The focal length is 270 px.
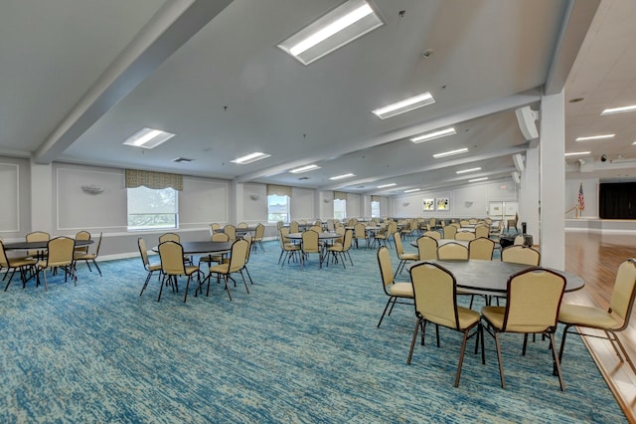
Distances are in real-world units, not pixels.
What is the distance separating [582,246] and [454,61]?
8.35m

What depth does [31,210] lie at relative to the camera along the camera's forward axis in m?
5.86

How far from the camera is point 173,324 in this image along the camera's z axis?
288cm

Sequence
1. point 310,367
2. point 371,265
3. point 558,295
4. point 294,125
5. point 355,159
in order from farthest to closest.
point 355,159, point 371,265, point 294,125, point 310,367, point 558,295

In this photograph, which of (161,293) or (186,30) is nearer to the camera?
(186,30)

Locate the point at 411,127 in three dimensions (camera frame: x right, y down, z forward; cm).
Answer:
(194, -174, 559)

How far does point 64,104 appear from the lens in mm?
3607

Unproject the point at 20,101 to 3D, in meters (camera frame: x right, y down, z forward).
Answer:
(-3.81, -1.42, 3.46)

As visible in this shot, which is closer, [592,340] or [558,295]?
[558,295]

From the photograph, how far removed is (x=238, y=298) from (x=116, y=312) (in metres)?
1.42

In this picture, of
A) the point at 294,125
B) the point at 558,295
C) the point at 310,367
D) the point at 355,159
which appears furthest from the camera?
the point at 355,159

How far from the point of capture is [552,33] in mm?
2820

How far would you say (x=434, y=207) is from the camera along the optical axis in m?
18.0

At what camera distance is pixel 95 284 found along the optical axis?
4594 mm

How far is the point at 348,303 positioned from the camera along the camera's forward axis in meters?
3.53

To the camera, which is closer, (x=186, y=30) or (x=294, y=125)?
(x=186, y=30)

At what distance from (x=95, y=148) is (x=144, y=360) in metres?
5.46

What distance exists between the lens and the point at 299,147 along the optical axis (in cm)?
661

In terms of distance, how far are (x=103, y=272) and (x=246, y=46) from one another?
18.1 ft

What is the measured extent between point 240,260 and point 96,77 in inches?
107

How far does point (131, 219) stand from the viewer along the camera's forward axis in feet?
25.5

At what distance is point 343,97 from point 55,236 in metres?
7.24

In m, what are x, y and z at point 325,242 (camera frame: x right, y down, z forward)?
(0.18, 0.75, 6.66)
